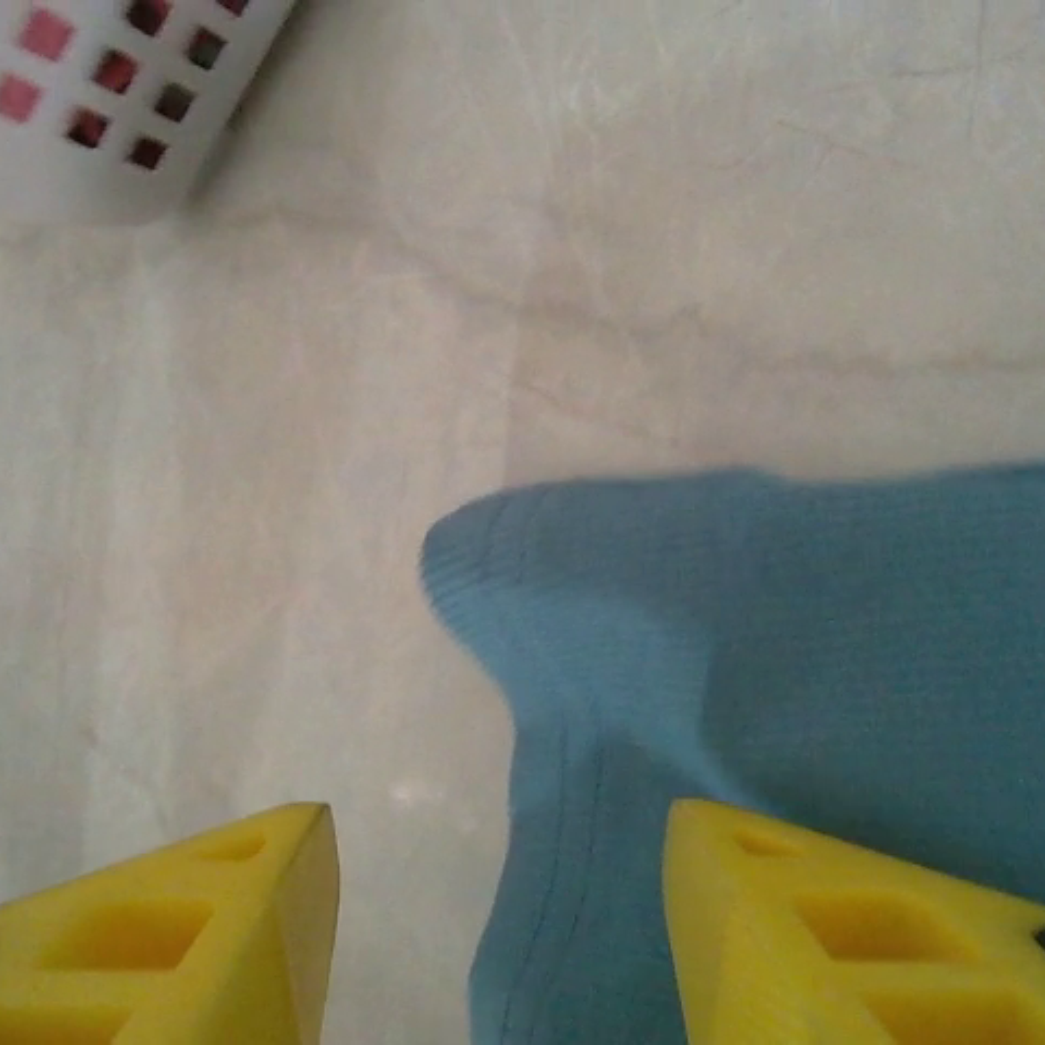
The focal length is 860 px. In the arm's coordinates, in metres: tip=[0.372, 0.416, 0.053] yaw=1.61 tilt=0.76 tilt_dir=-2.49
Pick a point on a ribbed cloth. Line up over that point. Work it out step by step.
Ribbed cloth: pixel (932, 673)
Spot straight below the gripper: (600, 802)
Gap right in the picture ≈ 0.043 m
Gap up in the picture ≈ 0.018 m
Picture right, in the arm's axes = (cos(yaw), sin(yaw)) = (cos(1.61), sin(1.61)) = (-0.039, 0.999)
Picture up, in the arm's axes = (-sin(yaw), cos(yaw)) = (-0.999, -0.039)
Move = gap right × picture right + gap up × picture up = 0.043 × (-0.039, 0.999) + 0.018 × (-0.999, -0.039) = (-0.020, 0.042) m
New position = tip + move = (0.372, 0.416) + (-0.020, 0.042) = (0.352, 0.458) m
Length of the move = √((-0.020)² + 0.042²) = 0.047 m
Lined up to begin with (within 0.02 m)? 0.047 ≥ 0.02, so no
